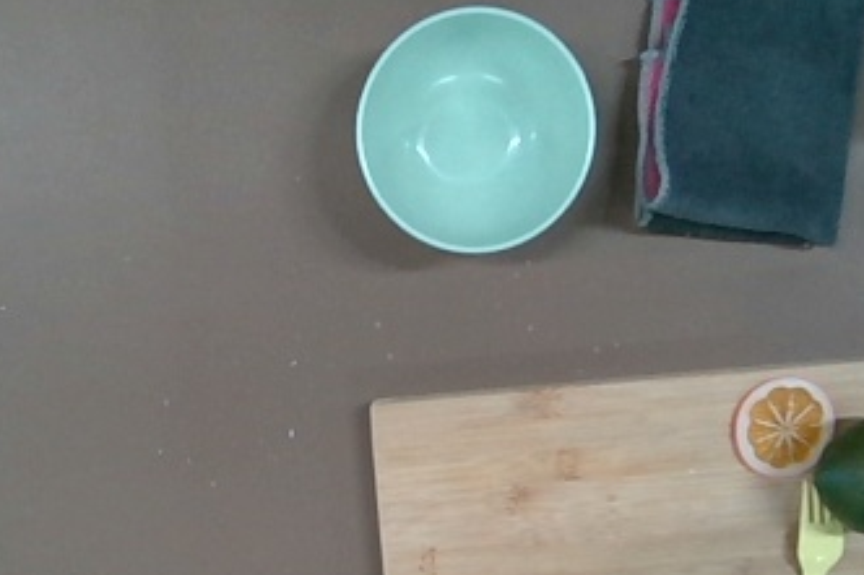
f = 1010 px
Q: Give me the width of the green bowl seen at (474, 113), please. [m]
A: 0.119 metres
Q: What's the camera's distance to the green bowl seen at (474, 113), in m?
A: 0.538 metres
